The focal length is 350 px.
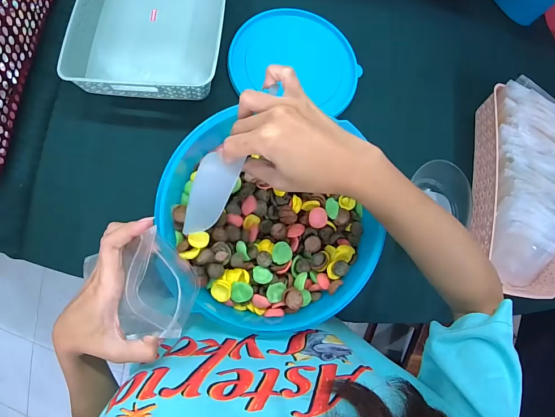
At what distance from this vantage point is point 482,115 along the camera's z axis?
0.51 meters

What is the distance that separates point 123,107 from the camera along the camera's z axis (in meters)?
0.47

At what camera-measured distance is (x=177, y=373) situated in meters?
0.23

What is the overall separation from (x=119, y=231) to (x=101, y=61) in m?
0.37

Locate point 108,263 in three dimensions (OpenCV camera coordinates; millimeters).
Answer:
(-120, 43, 232)

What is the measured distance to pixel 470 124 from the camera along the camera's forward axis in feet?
1.77

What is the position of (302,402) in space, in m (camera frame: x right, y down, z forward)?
(0.026, 0.137, 0.222)

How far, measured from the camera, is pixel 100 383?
0.27 meters

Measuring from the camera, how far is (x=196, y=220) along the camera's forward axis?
11.58 inches

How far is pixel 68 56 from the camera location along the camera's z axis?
1.306 ft

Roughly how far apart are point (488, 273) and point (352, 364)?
0.14 m

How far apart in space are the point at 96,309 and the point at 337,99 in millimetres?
427

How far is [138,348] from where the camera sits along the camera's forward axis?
22.8 centimetres

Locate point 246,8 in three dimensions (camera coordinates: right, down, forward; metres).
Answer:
(-0.037, -0.327, 0.508)

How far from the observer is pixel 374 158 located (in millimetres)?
250
